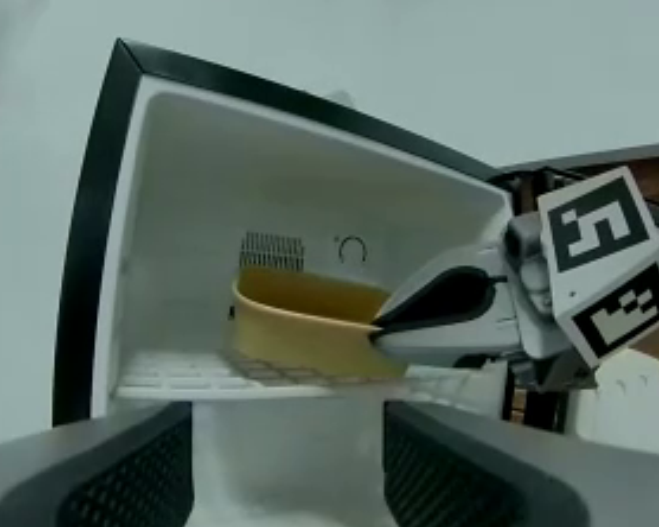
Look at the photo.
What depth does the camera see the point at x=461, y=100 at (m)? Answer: 0.900
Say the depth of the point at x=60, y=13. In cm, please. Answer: 46.4
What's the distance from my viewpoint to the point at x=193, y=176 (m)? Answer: 0.337
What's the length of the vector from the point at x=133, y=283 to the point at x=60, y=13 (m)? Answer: 0.574
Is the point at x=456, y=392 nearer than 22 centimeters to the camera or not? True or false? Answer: False
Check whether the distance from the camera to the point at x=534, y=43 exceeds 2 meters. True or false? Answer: False
